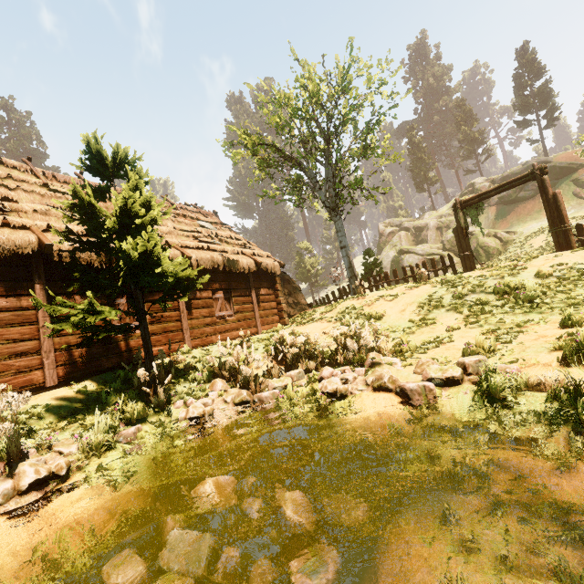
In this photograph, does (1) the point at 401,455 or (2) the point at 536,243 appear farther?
(2) the point at 536,243

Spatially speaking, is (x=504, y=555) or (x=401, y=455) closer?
(x=504, y=555)

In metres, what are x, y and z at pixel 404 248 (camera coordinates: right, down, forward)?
(14.16, -5.45, 36.69)

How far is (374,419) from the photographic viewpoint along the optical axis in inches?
181

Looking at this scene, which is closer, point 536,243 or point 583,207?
point 536,243

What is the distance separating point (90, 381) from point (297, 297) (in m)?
12.1

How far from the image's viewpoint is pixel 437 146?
2581 inches

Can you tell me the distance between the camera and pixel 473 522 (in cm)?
254

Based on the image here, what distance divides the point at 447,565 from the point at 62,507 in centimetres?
427

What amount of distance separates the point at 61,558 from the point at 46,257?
713 centimetres

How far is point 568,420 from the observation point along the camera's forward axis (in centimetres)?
324

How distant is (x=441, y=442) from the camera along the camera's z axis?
11.7 feet

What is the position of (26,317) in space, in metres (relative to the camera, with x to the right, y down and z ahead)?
(-6.39, 0.60, 7.01)

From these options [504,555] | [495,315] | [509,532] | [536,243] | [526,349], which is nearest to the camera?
[504,555]

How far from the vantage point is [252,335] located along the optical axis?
13.4 meters

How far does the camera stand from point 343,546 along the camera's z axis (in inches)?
110

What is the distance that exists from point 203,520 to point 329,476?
158 cm

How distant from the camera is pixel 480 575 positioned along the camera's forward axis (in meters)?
2.08

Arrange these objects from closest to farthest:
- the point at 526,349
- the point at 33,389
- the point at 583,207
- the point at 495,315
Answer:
the point at 526,349, the point at 33,389, the point at 495,315, the point at 583,207

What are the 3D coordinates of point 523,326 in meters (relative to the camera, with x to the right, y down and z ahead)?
(5.87, 0.87, 7.41)

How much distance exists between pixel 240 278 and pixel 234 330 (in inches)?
97.5

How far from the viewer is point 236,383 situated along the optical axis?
719cm

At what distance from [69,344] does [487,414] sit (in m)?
9.18
